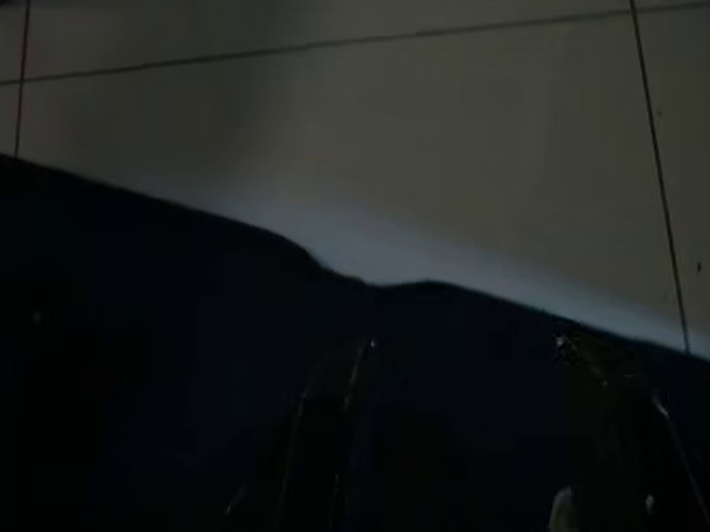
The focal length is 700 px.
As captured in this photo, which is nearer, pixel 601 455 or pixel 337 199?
pixel 601 455

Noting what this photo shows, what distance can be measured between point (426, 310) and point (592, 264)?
0.475ft

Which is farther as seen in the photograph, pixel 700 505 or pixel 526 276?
pixel 526 276

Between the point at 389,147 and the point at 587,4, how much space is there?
0.230 m

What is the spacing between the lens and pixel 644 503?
0.070 metres

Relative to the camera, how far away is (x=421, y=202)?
60.6 cm

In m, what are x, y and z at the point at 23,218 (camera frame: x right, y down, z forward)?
(-0.305, -0.044, 0.671)

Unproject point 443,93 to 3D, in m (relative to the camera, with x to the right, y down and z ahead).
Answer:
(0.082, -0.158, 0.631)

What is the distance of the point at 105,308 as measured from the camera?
0.630 meters

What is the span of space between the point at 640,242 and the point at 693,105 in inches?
5.36

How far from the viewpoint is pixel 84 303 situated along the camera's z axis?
635mm

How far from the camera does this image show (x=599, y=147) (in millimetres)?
590

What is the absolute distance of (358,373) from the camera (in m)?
0.094

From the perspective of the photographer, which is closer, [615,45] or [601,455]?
[601,455]

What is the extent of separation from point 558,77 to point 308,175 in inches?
9.55

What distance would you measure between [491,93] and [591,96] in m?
0.089

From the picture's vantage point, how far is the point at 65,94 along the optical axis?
705 mm

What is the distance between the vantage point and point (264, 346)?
1.948 ft

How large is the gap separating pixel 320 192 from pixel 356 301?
4.22 inches

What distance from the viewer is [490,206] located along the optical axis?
59.5 centimetres

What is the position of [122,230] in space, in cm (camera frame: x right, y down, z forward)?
(-20.9, -3.2, 64.9)
